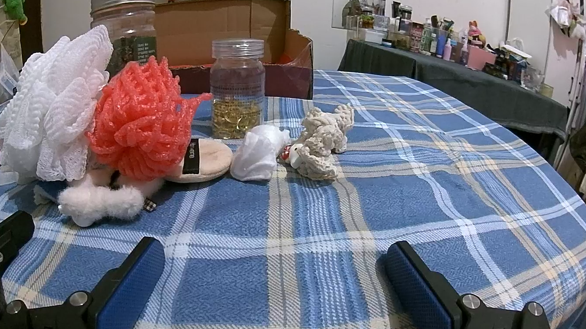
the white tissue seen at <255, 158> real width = 23 mm
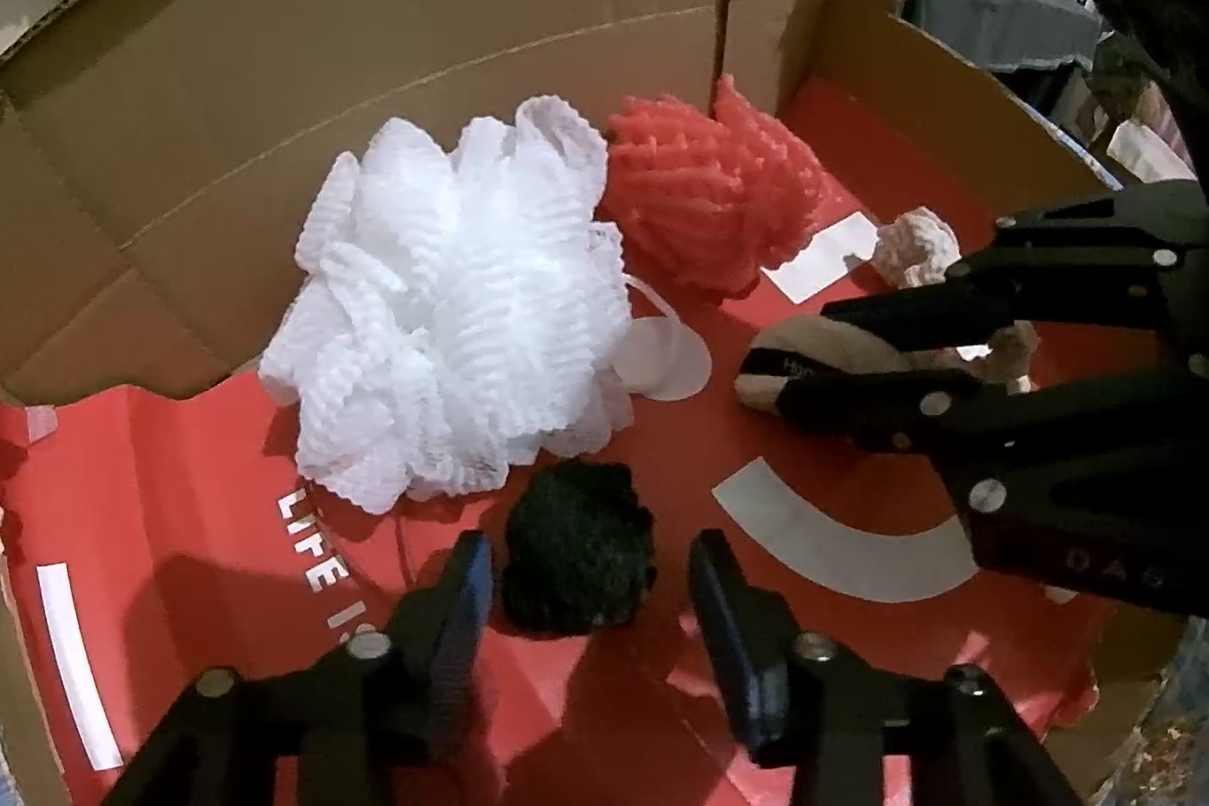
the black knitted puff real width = 30 mm
